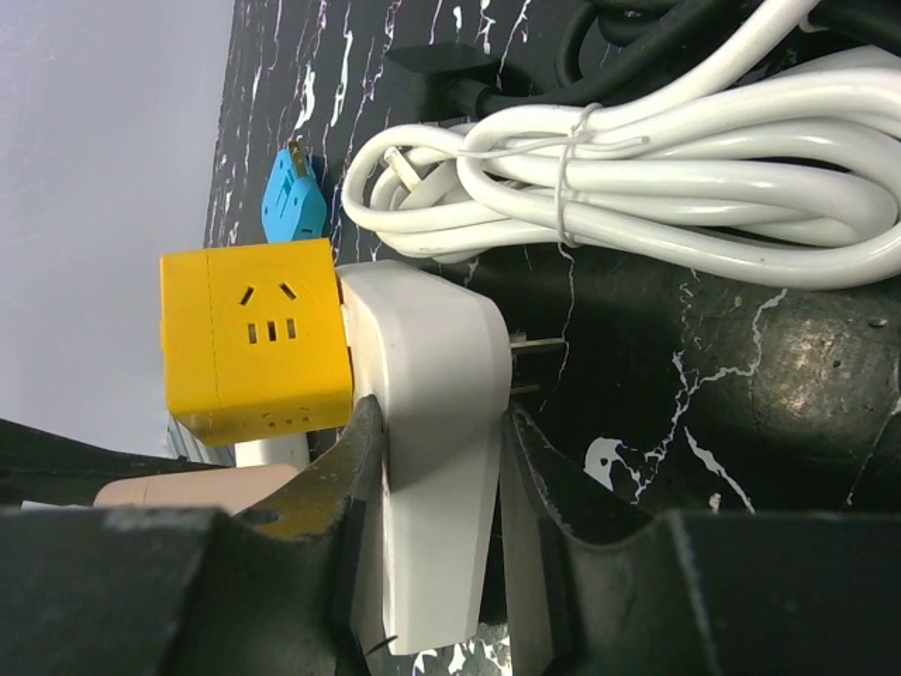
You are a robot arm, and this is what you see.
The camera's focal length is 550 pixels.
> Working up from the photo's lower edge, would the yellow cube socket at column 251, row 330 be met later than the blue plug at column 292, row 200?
no
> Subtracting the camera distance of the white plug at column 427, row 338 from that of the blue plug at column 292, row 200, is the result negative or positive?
positive
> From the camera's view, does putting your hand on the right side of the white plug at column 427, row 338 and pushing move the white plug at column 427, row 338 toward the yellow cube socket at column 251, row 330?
yes
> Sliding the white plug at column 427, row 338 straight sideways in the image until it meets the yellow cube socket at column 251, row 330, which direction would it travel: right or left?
left
